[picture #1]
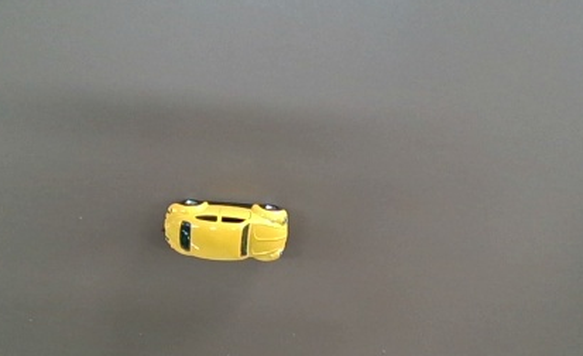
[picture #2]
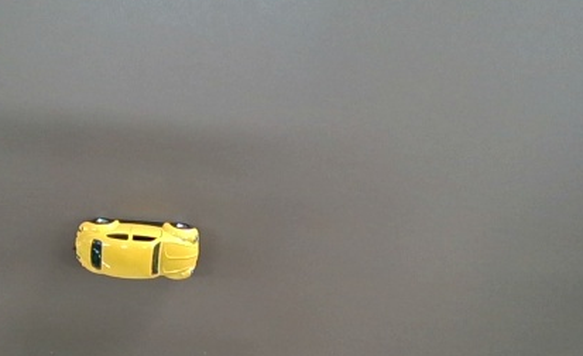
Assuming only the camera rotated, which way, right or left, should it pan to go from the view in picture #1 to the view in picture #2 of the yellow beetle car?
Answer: Right.
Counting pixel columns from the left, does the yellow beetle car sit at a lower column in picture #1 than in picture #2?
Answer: No.
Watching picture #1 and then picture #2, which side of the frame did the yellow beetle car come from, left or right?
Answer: Right.
